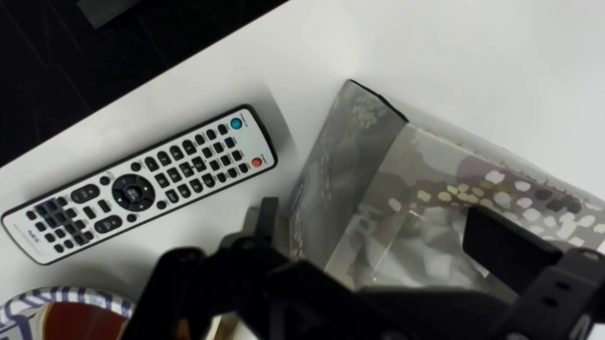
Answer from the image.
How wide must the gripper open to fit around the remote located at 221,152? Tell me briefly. Maybe 4.6 centimetres.
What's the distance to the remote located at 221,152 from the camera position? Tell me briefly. Close to 22.5 centimetres.
